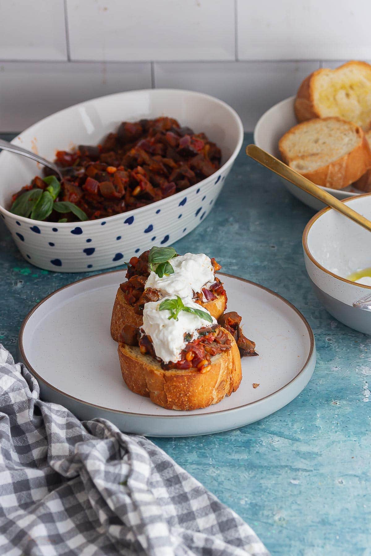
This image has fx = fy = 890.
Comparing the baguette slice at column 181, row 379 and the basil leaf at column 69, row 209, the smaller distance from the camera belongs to the baguette slice.
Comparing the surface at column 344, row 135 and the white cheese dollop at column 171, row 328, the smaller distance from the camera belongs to the white cheese dollop at column 171, row 328.
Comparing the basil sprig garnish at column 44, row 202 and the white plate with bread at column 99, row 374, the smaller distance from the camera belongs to the white plate with bread.
